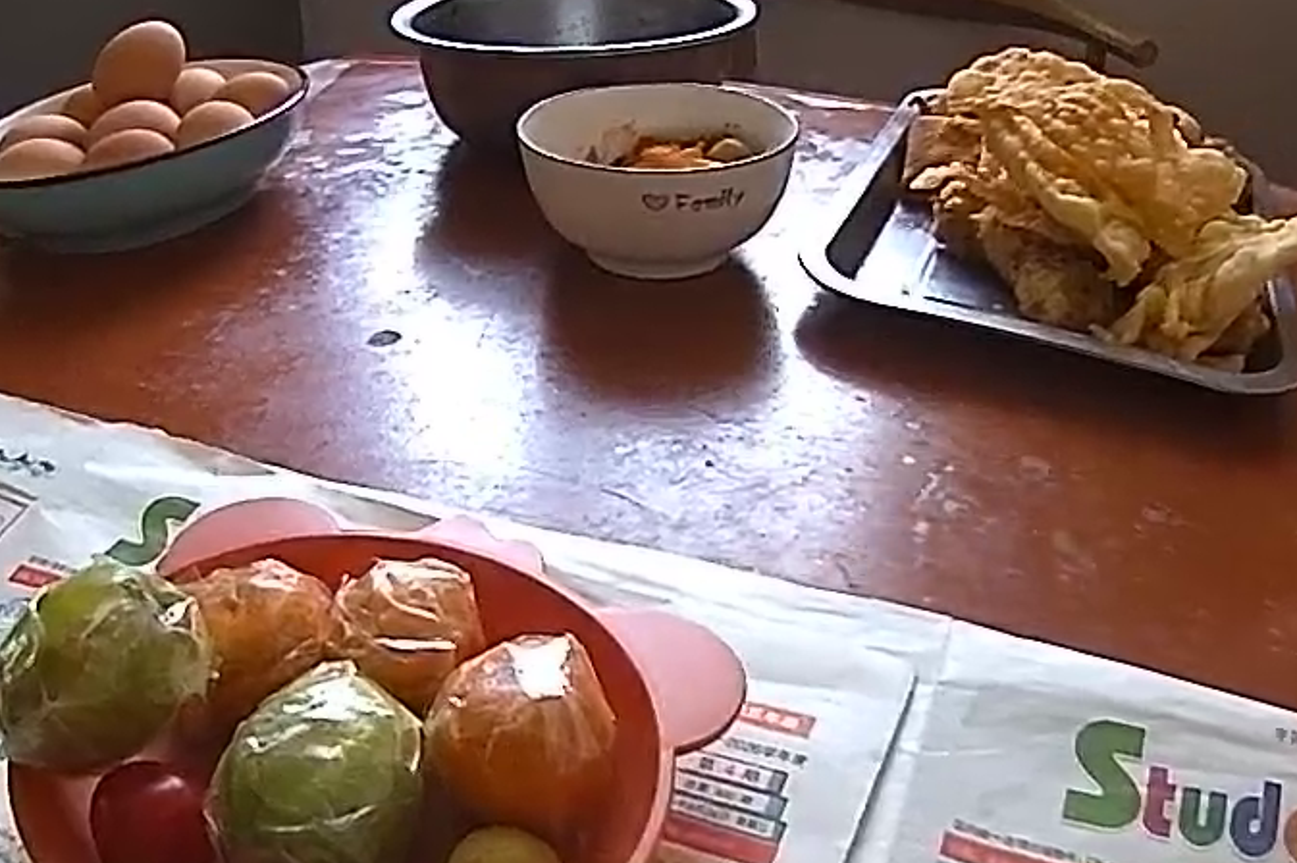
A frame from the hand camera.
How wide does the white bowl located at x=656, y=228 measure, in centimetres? approx. 10.1 cm
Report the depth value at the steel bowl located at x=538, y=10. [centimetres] approx. 63.2 cm
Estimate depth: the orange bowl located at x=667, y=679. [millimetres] approx. 269 mm
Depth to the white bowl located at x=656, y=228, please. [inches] approx. 17.3 in
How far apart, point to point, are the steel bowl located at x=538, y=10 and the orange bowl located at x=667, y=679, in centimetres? approx. 51.8 cm
